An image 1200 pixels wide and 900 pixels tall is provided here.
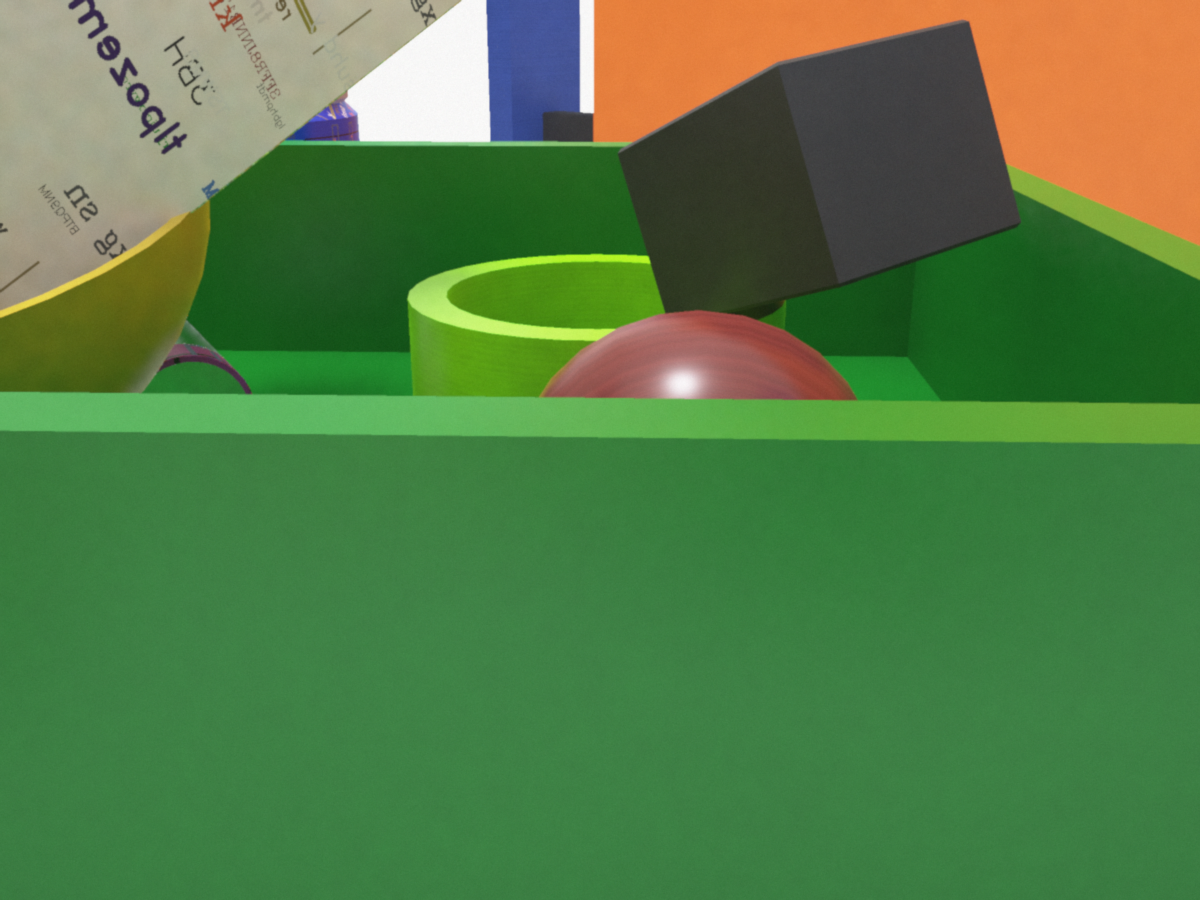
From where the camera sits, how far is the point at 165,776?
0.14 meters

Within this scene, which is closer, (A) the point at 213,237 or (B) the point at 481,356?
(B) the point at 481,356

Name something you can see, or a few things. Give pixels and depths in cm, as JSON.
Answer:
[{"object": "box", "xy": [822, 173], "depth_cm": 22.1}]

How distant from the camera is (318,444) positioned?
0.13 m

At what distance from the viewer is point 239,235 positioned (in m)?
0.41

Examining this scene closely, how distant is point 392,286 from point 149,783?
28.7 cm

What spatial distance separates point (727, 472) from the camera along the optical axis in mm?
129

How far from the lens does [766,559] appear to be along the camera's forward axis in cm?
13.2

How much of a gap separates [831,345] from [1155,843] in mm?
287

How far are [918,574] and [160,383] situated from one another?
223 millimetres

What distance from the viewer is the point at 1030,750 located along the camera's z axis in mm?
140

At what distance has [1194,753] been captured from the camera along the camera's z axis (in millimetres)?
139

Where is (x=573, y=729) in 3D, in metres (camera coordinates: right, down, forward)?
(-0.003, 0.033, 0.141)

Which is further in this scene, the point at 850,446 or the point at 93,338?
the point at 93,338

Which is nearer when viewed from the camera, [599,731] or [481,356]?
[599,731]

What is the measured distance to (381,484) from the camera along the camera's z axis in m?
0.13

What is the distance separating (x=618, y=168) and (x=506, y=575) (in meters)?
0.29

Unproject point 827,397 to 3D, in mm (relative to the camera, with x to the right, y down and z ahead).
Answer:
(37, -8, 191)
